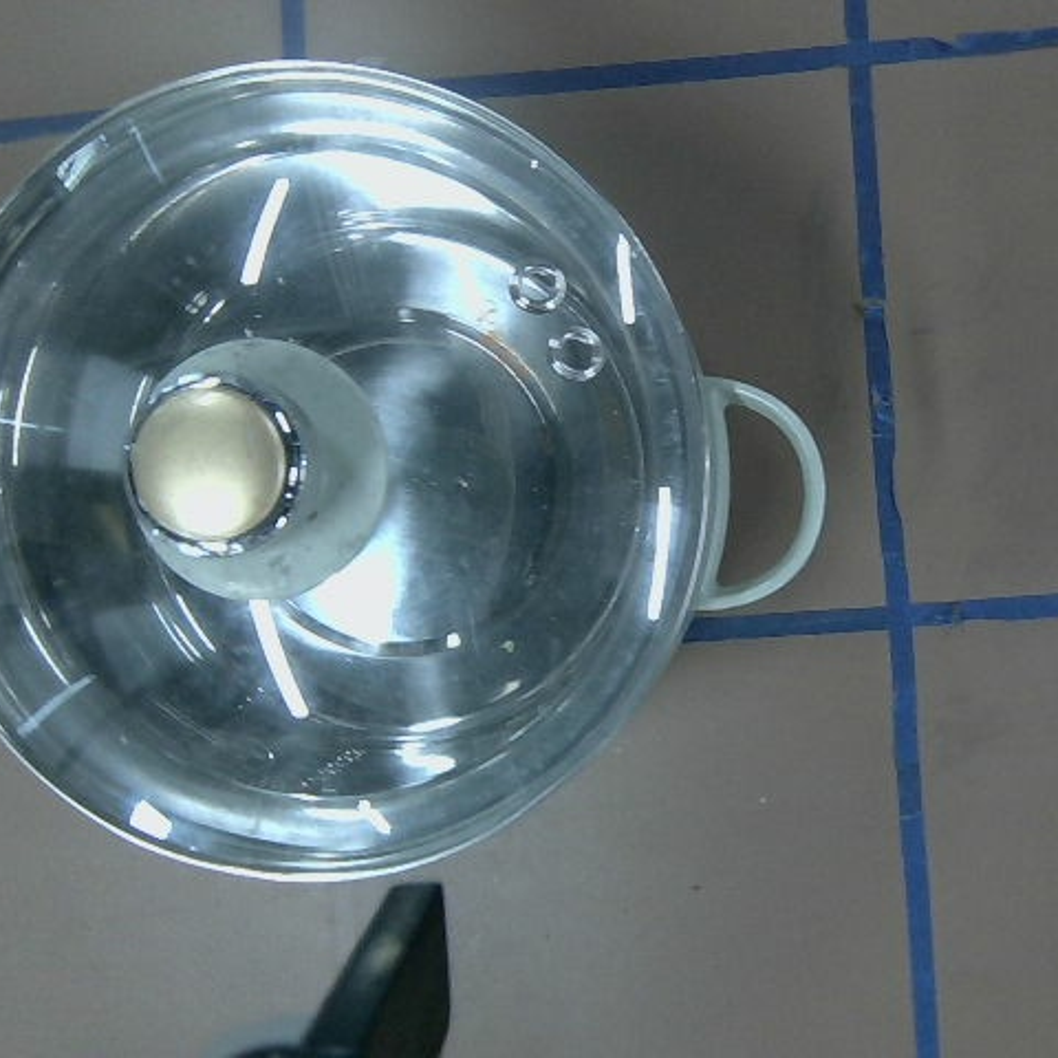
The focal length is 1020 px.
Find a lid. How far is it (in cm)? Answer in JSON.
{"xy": [333, 419], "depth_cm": 26.6}
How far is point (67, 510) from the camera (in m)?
0.329
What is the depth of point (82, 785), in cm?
30.5
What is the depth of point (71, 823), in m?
0.443
